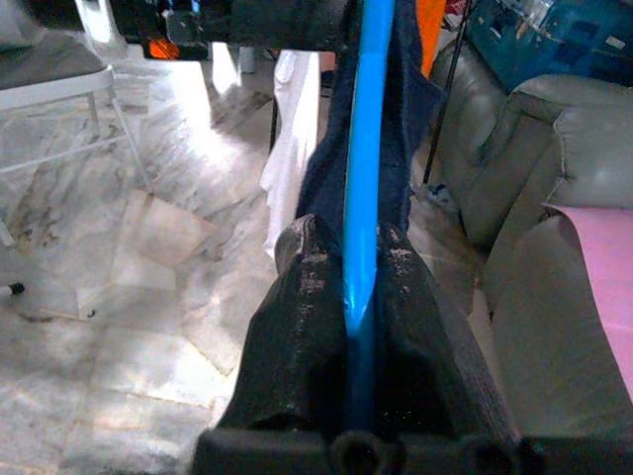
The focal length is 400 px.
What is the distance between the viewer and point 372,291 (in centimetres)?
7.1

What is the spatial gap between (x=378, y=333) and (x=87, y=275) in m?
1.076

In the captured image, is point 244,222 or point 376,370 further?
point 244,222

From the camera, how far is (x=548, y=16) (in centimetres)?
92.4

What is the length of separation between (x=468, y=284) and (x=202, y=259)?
0.719 meters

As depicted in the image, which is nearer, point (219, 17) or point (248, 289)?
point (219, 17)

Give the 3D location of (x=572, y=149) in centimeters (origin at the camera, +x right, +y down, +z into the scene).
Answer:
(48.2, -15.7, 75.2)

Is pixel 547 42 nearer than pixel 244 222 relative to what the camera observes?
Yes

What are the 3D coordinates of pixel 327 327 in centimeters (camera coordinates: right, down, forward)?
(0.2, 1.4, 6.0)

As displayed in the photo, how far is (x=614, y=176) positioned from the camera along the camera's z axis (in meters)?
0.721

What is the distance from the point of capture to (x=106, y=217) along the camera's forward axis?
1109 mm

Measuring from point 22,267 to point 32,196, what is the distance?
0.854 ft

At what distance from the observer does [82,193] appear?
1162 mm

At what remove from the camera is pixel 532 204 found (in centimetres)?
83.7

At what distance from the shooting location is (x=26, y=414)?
0.770 metres

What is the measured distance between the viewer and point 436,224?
127.2cm

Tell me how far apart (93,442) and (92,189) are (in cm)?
71.4
